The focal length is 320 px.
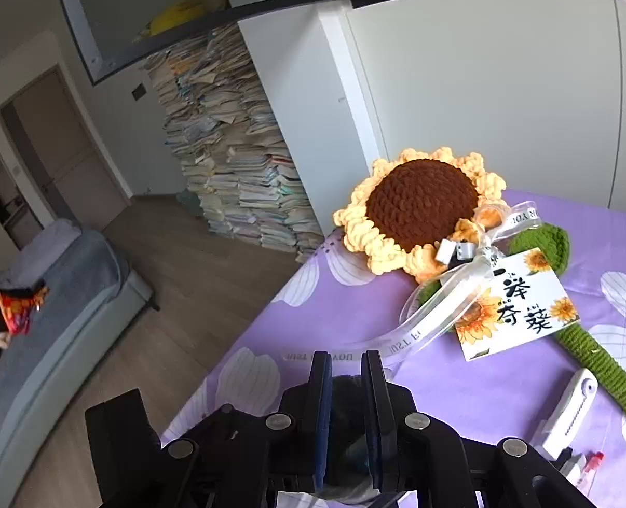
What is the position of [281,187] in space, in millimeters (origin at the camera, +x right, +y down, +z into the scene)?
(-114, -232, 1105)

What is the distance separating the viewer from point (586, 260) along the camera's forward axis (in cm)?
25.1

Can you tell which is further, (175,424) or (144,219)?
(144,219)

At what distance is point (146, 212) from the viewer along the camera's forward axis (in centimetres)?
268.2

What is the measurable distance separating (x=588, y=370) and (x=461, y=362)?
0.11 meters

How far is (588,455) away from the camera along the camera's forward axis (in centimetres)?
12.9

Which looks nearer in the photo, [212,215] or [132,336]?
[132,336]

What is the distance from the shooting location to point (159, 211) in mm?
2504

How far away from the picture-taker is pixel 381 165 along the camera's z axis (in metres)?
0.42

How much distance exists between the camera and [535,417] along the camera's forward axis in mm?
175

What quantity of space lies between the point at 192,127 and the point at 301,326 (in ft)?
3.73

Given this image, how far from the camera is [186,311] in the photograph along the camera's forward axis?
4.318ft

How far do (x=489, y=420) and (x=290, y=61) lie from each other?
717 millimetres

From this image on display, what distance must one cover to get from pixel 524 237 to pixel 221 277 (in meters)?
1.31

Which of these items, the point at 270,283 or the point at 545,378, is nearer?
the point at 545,378

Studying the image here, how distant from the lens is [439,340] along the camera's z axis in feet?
0.86

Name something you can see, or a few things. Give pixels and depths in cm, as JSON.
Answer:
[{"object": "white utility knife", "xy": [566, 410], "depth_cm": 15.1}, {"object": "crocheted sunflower", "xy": [420, 208], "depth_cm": 31.1}]

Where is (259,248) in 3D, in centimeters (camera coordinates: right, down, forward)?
(-24.9, -2.9, 147.3)
